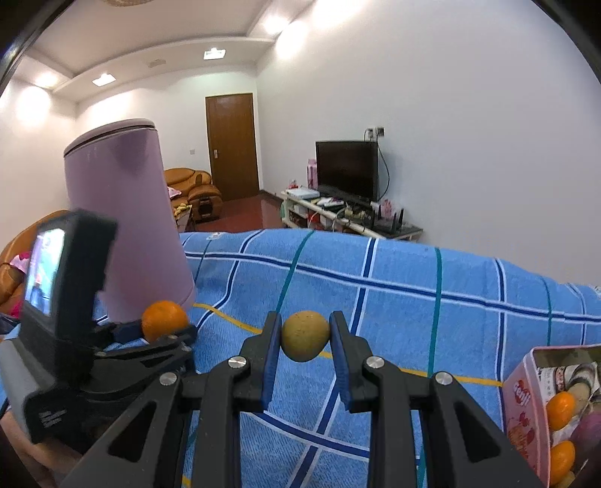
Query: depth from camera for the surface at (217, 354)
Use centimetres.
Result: ~19 cm
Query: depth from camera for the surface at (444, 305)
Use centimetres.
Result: ~19 cm
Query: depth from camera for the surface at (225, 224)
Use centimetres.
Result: ~301 cm
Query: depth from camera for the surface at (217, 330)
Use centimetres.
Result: ~22 cm
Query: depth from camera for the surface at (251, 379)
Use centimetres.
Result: ~7 cm
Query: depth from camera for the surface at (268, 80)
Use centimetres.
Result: ~294 cm
